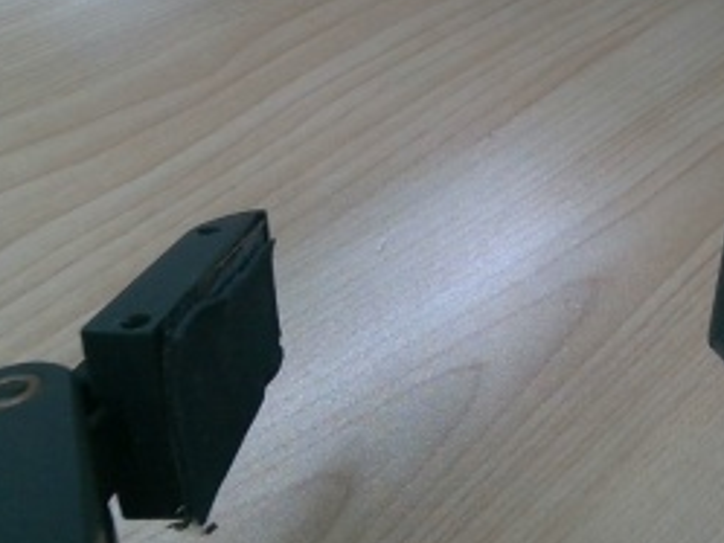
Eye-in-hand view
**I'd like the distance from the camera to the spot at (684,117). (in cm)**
18.5 cm

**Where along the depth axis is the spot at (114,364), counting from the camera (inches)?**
3.0 in

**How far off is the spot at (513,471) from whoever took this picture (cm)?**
13.8 cm

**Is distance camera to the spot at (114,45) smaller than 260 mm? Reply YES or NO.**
YES

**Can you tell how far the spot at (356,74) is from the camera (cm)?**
19.8 cm

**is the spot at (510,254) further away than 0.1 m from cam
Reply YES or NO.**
YES

